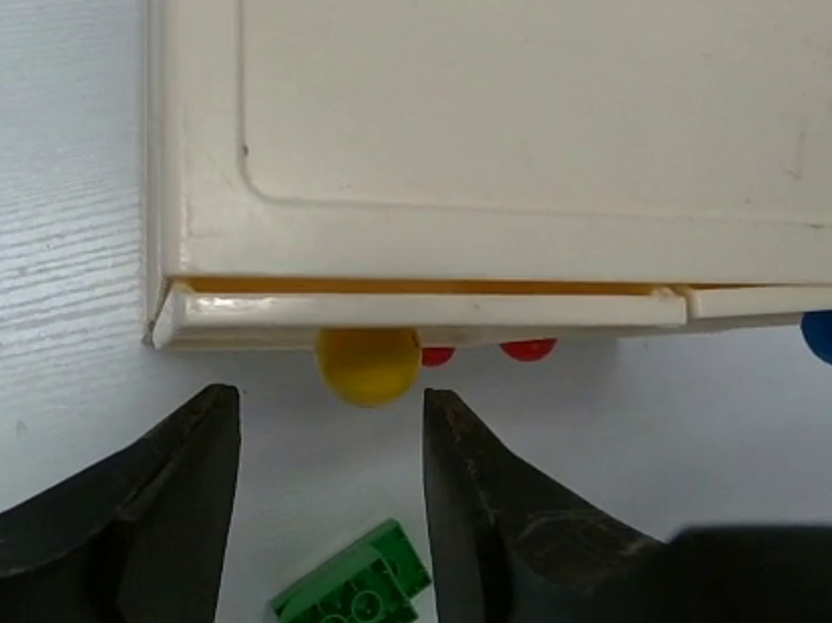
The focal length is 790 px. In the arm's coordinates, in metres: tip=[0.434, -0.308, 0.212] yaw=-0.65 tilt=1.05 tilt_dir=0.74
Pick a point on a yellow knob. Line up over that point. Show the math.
Yellow knob: pixel (368, 368)
Where the gripper would land: (328, 405)
Error right in the image ≈ 0.004 m
Error up in the image ≈ 0.007 m
Image right, in the arm's axes = (cos(yaw), sin(yaw)) = (cos(-0.65), sin(-0.65)) = (0.796, -0.605)
Image up, in the arm's axes = (-sin(yaw), cos(yaw)) = (0.605, 0.796)
Move = error right × image right + error up × image up = 0.004 × (0.796, -0.605) + 0.007 × (0.605, 0.796) = (0.007, 0.003) m
New position = tip + move = (0.434, -0.308) + (0.007, 0.003) = (0.441, -0.305) m
Distance to move = √(0.007² + 0.003²) = 0.008 m
Already lined up (within 0.02 m)? 0.008 < 0.02, so yes
